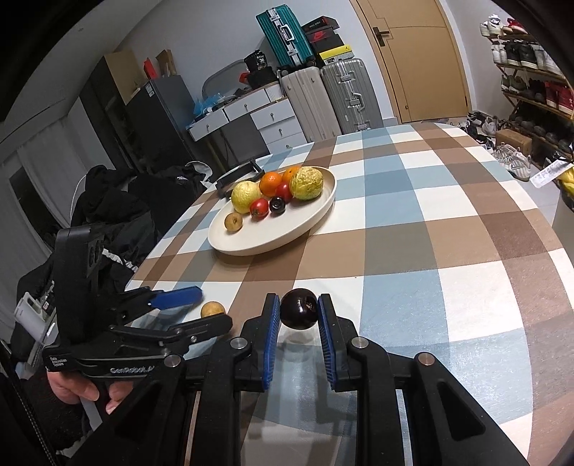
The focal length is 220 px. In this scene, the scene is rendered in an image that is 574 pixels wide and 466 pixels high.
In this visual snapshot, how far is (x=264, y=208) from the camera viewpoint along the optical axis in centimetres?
30.6

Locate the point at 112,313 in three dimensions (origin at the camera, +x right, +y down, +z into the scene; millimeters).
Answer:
(-171, 60, 143)

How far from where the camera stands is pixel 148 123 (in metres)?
1.56

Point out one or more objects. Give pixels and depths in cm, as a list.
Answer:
- small tan round fruit [212,309]: 19.0 cm
- cream plate [312,219]: 22.9 cm
- dark plum [299,313]: 11.7 cm
- dark jacket [118,215]: 59.6 cm

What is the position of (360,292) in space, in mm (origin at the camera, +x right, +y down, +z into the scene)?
(51, 36, 171)

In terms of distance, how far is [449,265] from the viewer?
0.15 meters

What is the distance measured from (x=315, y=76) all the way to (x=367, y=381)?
1.78m

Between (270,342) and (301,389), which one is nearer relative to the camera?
(270,342)

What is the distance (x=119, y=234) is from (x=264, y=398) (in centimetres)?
77.4

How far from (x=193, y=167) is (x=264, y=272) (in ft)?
3.50

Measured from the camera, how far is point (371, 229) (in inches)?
8.62

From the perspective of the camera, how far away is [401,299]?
0.15 meters

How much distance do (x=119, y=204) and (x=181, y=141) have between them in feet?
4.83

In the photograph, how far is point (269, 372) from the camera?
72mm

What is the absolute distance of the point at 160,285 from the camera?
302 mm

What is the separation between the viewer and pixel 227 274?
0.840ft

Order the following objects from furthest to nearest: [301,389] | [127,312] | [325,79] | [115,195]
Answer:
[325,79] > [115,195] > [127,312] > [301,389]

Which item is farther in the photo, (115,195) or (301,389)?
(115,195)
